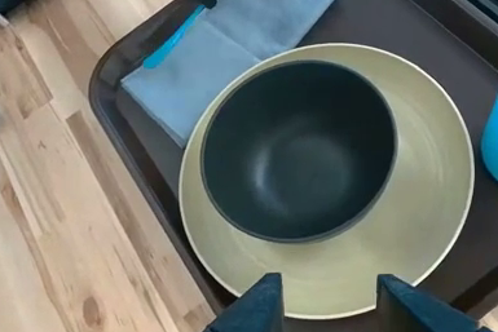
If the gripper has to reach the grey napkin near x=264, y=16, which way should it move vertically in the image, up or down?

up

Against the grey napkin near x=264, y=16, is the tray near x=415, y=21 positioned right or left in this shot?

right

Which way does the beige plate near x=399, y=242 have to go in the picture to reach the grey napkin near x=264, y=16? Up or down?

up

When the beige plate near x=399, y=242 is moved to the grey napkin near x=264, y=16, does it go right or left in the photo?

left

